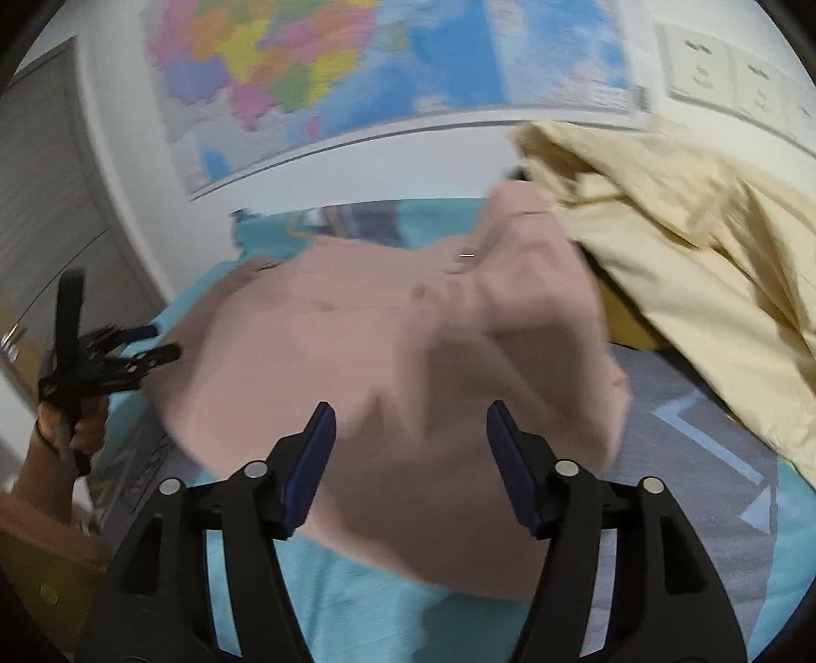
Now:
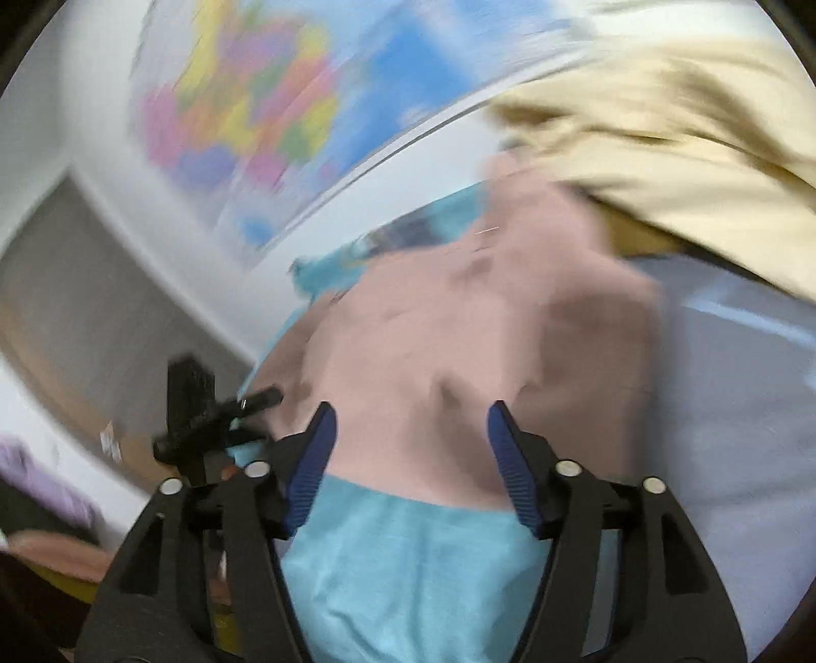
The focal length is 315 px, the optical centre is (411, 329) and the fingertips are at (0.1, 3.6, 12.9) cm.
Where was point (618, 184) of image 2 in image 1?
[627, 265]
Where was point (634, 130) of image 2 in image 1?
[666, 221]
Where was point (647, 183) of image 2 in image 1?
[655, 277]
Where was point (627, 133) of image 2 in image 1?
[656, 220]
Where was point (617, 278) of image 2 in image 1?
[603, 358]
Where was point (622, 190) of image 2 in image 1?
[628, 273]
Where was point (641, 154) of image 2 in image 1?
[662, 246]
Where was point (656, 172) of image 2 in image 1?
[669, 269]
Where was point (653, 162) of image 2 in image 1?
[670, 259]
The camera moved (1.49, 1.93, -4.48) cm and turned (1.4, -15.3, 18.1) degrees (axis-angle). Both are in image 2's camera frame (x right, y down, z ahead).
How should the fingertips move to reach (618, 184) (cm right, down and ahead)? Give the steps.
Match in image 1: (627, 265)
Lens distortion: too large to triangulate
Estimated depth ≈ 16.7 cm
Right of the camera ≈ 14.4 cm
Down from the camera ≈ -10.1 cm
Offset = (right, down, depth) - fingertips = (14.4, -10.1, 16.7) - (0.1, 3.6, 12.9) = (14.3, -13.7, 3.8) cm
Between the fingers? no
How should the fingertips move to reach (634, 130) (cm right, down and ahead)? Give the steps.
Match in image 1: (666, 221)
Lens distortion: noticeable, but triangulation still works here
Without the rotation = (666, 221) rotated by (-1.4, 15.3, -18.1) degrees = (775, 89)
Shift in x = 775 - 634 = 141 px
Pixels from centre = 775 - 411 = 364 px
Depth = (focal length · move right - pixels from centre · move ahead) / shift = (315 · 1.49 - 364 · (-4.48)) / 141 = (469.35 - (-1630.72)) / 141 = 2100.07 / 141 = 14.9 cm
Right of the camera ≈ 16.1 cm
Down from the camera ≈ -14.3 cm
Offset = (right, down, depth) - fingertips = (16.1, -14.3, 14.9) - (0.1, 3.6, 12.9) = (16.0, -17.9, 2.0) cm
Between the fingers? no
